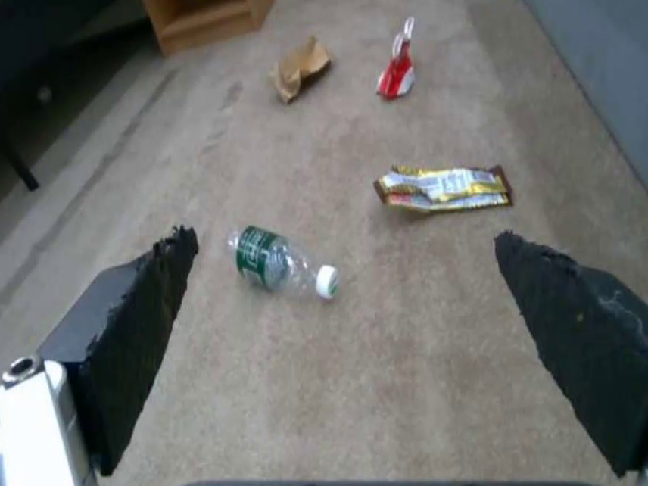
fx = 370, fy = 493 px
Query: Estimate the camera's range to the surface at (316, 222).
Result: 61.3 cm
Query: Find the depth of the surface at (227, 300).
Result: 55.5 cm
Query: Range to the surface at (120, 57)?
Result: 161.3 cm
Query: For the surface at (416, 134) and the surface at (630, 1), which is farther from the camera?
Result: the surface at (416, 134)
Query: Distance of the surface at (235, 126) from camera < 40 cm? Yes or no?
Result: no
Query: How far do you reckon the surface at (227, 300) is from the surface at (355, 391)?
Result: 23.6 cm
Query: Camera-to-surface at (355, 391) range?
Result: 41.8 cm
